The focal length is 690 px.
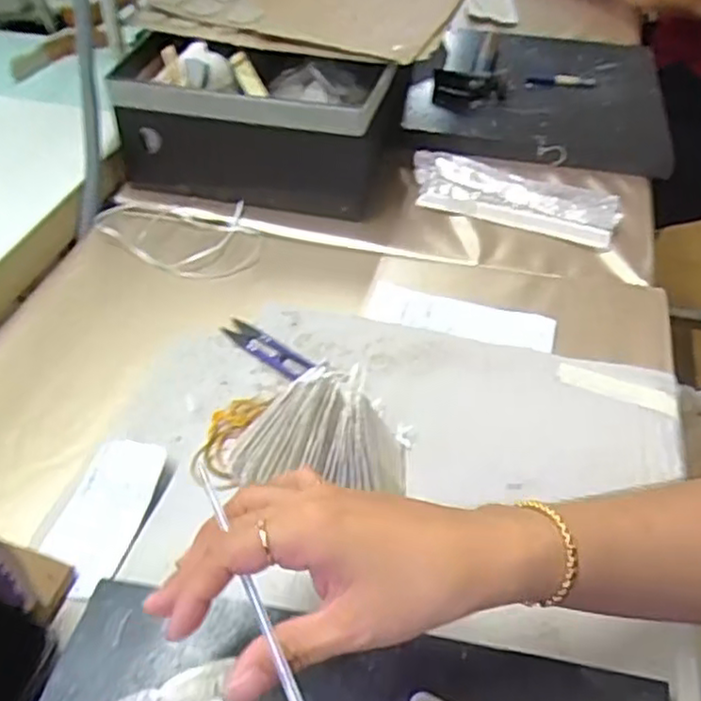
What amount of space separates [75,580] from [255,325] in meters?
0.23

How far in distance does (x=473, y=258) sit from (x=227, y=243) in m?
0.23

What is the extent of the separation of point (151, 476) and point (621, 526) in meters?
0.29

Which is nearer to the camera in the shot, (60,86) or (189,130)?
(189,130)

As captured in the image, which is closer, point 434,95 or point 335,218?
point 335,218

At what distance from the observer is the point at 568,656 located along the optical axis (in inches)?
14.74

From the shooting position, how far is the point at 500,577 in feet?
0.94

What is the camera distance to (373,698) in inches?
13.33

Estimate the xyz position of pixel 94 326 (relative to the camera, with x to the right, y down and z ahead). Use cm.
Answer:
(-20.9, -2.0, 56.3)

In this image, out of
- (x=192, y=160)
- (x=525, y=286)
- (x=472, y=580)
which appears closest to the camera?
(x=472, y=580)

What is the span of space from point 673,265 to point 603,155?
1.10m

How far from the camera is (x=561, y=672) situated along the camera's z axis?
1.144 feet

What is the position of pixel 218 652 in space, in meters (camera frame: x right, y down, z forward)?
(-0.068, 0.155, 0.355)

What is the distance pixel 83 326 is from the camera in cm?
56.5

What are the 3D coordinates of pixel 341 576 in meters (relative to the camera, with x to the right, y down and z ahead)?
(-0.004, 0.091, 0.277)

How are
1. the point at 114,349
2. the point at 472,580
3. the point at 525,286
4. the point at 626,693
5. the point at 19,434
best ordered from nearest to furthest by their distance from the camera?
the point at 472,580, the point at 626,693, the point at 19,434, the point at 114,349, the point at 525,286

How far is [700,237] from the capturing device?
164.2cm

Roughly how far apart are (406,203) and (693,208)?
602 mm

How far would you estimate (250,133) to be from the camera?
0.63m

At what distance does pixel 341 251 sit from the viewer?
63.6 cm

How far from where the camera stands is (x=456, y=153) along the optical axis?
2.369 feet

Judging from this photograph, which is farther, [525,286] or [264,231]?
[264,231]

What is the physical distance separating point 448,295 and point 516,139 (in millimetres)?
257
